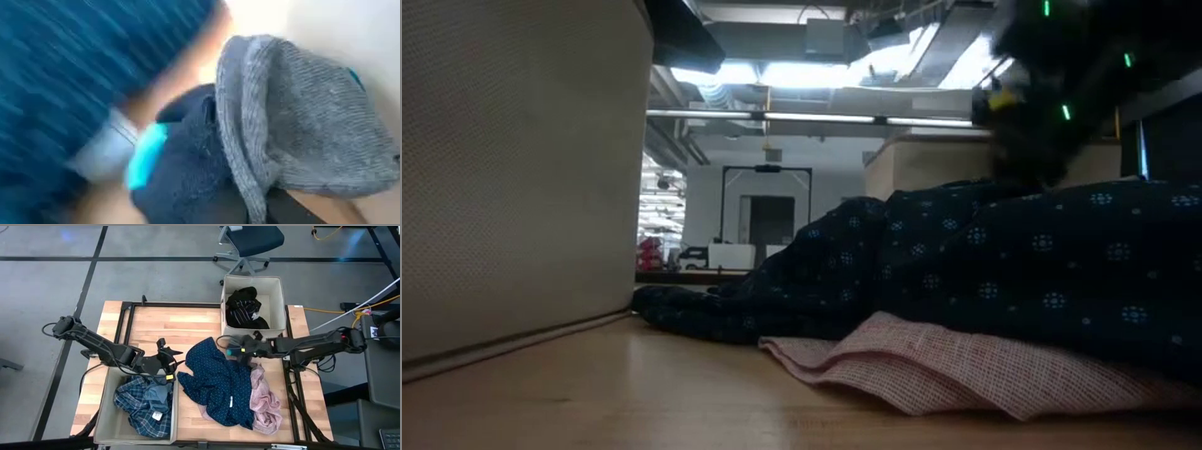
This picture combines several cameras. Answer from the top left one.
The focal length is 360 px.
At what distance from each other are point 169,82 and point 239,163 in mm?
144

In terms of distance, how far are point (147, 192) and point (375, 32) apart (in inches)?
8.05

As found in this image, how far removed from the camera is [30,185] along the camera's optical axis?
0.629ft

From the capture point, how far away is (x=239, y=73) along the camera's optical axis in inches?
4.41

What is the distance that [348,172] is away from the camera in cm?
11.5

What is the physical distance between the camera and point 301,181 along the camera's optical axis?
0.337 ft

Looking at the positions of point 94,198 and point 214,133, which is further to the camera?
point 94,198

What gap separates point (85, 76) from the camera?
21.7 centimetres

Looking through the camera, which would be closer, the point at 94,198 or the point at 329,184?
the point at 329,184

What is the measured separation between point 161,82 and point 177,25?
41 millimetres

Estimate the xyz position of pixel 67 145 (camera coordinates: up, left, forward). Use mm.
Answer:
(-19, 72, 197)

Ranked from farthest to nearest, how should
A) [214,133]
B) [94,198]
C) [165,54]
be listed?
[165,54] > [94,198] > [214,133]

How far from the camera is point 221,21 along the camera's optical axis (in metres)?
0.249

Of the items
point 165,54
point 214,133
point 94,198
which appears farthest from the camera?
point 165,54

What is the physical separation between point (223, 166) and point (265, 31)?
0.168 meters

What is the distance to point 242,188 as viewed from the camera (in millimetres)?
89

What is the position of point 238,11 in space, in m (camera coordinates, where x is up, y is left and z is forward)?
(0.069, -0.027, 0.254)

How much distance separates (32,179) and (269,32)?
17.3 cm

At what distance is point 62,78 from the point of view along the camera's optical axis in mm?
213

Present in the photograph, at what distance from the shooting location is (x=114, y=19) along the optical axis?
23.4 cm

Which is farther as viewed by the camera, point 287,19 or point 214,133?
point 287,19

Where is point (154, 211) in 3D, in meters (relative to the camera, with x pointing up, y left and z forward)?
(-0.034, 0.016, 0.122)

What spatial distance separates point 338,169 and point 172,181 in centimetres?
5.5
